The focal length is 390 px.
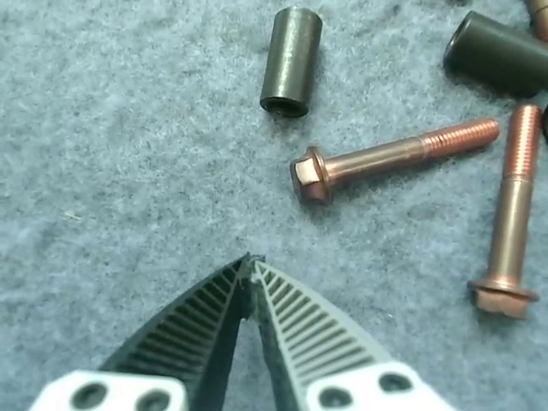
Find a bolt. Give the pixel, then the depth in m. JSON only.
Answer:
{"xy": [390, 157], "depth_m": 0.133}

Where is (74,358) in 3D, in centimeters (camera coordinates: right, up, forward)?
(-7.1, -5.4, 13.8)

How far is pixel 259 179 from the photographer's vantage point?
14.3cm

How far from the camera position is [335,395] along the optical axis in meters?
0.072

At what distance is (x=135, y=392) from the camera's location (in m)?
0.068

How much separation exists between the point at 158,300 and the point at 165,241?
21mm

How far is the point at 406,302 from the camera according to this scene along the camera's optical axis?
13.6cm

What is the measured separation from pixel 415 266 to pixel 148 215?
0.098 meters

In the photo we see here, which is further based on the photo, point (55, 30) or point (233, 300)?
point (55, 30)

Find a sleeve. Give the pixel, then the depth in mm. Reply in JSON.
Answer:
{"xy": [292, 61], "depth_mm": 133}

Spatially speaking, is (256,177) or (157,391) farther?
(256,177)

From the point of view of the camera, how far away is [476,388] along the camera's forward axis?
13.1cm

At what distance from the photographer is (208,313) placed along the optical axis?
9.8 centimetres

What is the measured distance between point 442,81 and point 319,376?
0.118 m

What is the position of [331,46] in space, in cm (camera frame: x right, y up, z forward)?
(2.2, 6.0, 14.8)

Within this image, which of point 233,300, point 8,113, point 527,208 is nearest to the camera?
point 233,300

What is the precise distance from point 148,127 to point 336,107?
71 millimetres

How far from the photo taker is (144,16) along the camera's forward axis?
0.501 ft

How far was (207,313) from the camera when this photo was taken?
9.8cm
